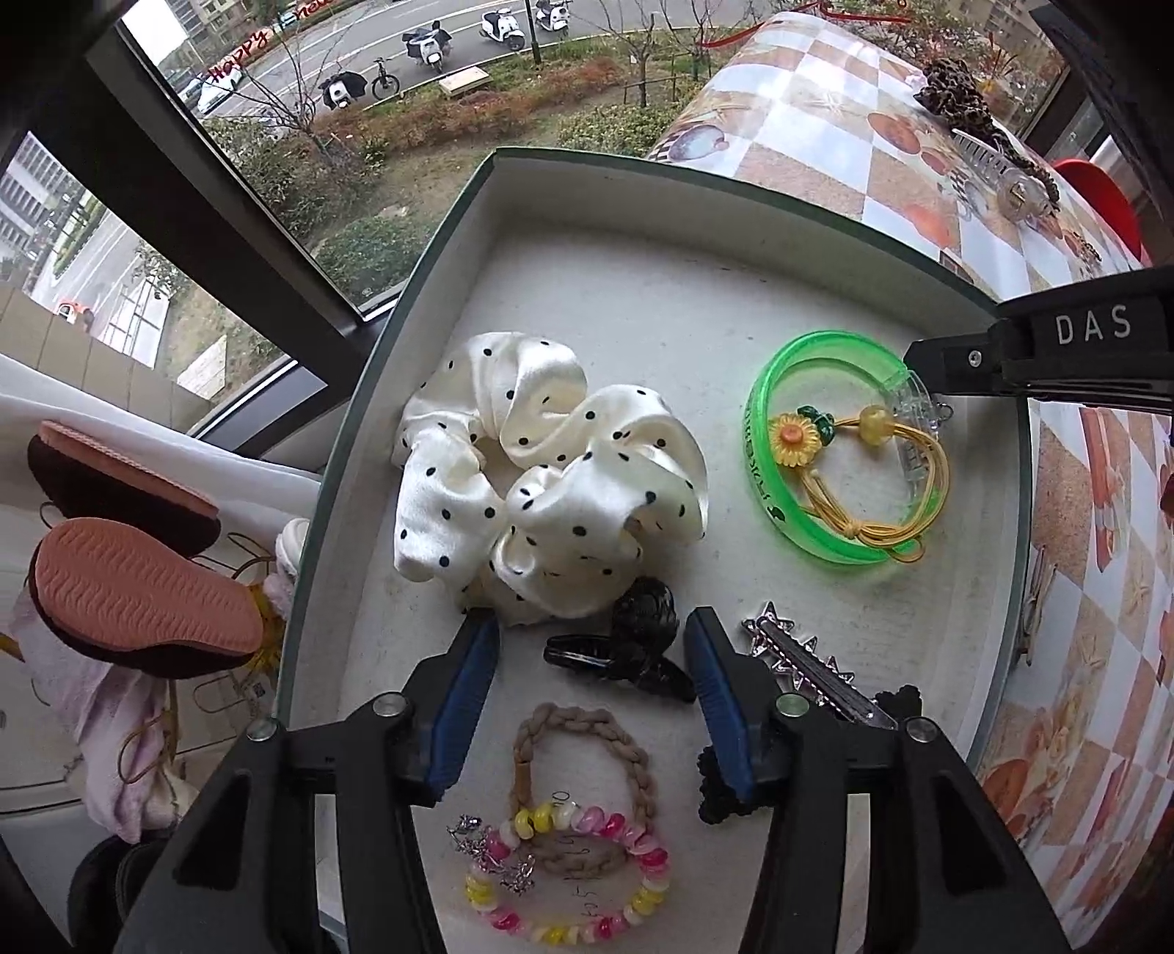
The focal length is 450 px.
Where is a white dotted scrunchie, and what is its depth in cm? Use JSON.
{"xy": [601, 475], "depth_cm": 9.8}
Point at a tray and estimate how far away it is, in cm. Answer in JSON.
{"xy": [674, 279], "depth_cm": 14.8}
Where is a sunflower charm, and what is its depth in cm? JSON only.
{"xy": [797, 442], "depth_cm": 12.6}
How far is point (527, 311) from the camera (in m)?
0.148
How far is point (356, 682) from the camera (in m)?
0.130
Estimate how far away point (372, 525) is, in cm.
13.3
